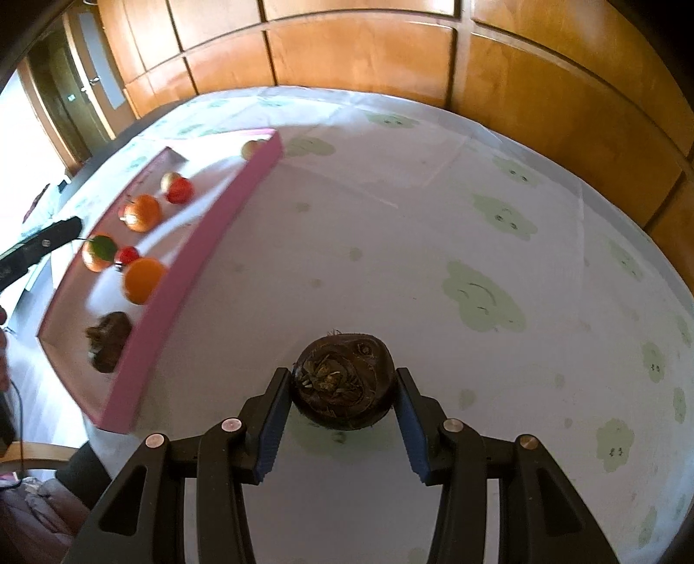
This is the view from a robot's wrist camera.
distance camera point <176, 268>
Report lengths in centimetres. 15.4
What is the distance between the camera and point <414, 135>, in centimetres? 25.9
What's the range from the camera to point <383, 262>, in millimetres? 180
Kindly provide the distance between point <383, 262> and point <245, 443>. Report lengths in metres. 0.142
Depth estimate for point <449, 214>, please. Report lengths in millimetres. 199
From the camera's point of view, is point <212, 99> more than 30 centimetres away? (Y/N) Y
